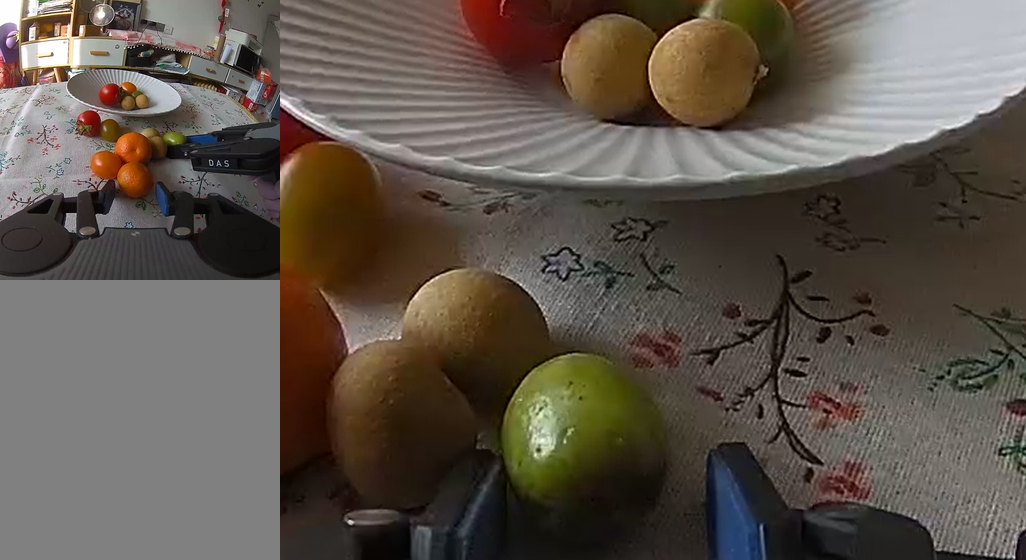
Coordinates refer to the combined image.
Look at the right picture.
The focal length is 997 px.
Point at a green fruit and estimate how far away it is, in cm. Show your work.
Location: (584, 443)
Opposite edges: (556, 357), (613, 532)
Apparent size = sqrt((613 - 556)^2 + (532 - 357)^2) = 184 px
Real size: about 2.8 cm
Distance = focal length * real size / apparent size = 997 * 2.8 / 184 = 15.2 cm
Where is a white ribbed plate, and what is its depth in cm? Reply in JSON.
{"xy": [945, 80], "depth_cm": 20.7}
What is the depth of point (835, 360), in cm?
18.3
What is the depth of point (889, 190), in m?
0.219
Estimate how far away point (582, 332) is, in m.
0.190
